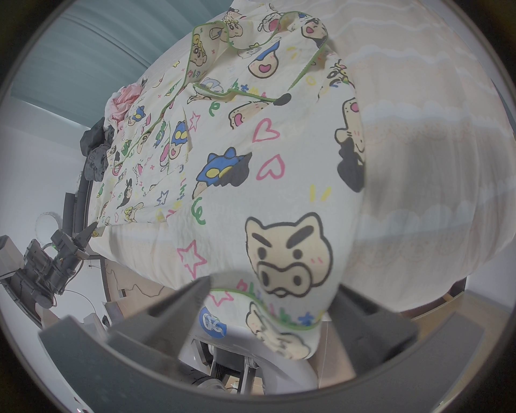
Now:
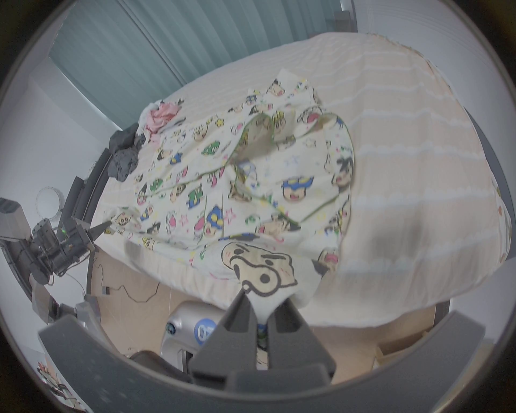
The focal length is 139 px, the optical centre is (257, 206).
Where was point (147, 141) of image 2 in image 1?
[116, 131]
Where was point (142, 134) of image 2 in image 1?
[109, 126]
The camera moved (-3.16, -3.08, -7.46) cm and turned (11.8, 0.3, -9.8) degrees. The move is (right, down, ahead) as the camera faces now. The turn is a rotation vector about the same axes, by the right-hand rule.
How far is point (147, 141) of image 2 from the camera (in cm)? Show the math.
Same point in image 1: (116, 131)
Lens distortion: too large to triangulate
Depth ≈ 56.7 cm
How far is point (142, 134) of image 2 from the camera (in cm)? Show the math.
Same point in image 1: (109, 126)
Lens distortion: too large to triangulate
Depth ≈ 54.7 cm
